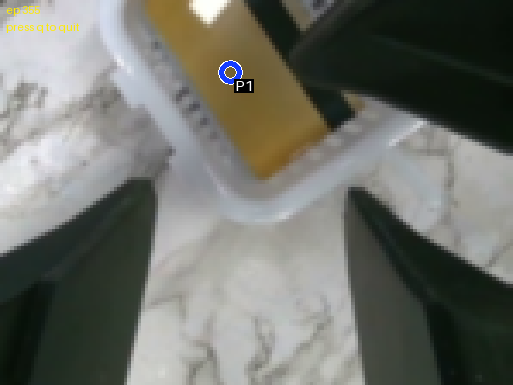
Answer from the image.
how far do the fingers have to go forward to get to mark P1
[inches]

Estimated 3.2 inches.

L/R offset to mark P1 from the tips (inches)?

Something like 0.4 inches to the left.

